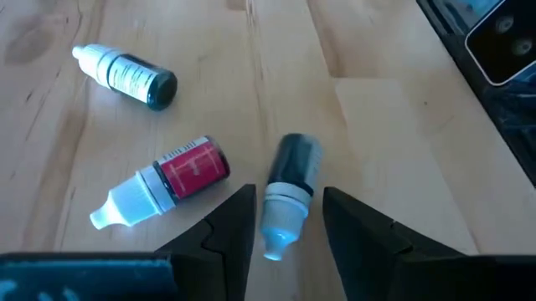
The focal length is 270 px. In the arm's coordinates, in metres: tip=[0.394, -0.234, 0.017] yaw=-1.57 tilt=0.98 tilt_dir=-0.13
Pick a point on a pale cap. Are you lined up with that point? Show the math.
Pale cap: pixel (284, 215)
Where the gripper would land if it went straight down: (294, 199)
Error right in the image ≈ -0.006 m
Error up in the image ≈ -0.009 m
Image right, in the arm's axes = (cos(yaw), sin(yaw)) = (cos(-1.57), sin(-1.57)) = (0.001, -1.000)
Image up, in the arm's axes = (-sin(yaw), cos(yaw)) = (1.000, 0.001)
Move = error right × image right + error up × image up = -0.006 × (0.001, -1.000) + (-0.009) × (1.000, 0.001) = (-0.009, 0.006) m
Goal = tip + move = (0.394, -0.234) + (-0.009, 0.006) = (0.385, -0.228) m
Distance to move = √((-0.009)² + 0.006²) = 0.011 m
Lined up (within 0.02 m)? 0.011 < 0.02, so yes
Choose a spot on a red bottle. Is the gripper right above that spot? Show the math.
Red bottle: pixel (180, 175)
Where the gripper would land if it went straight down: (294, 199)
Error right in the image ≈ -0.044 m
Error up in the image ≈ 0.001 m
Image right, in the arm's axes = (cos(yaw), sin(yaw)) = (cos(-1.57), sin(-1.57)) = (0.001, -1.000)
Image up, in the arm's axes = (-sin(yaw), cos(yaw)) = (1.000, 0.001)
Move = error right × image right + error up × image up = -0.044 × (0.001, -1.000) + 0.001 × (1.000, 0.001) = (0.001, 0.044) m
Goal = tip + move = (0.394, -0.234) + (0.001, 0.044) = (0.395, -0.190) m
Distance to move = √(0.001² + 0.044²) = 0.044 m
Lined up (within 0.02 m)? 0.044 ≥ 0.02, so no
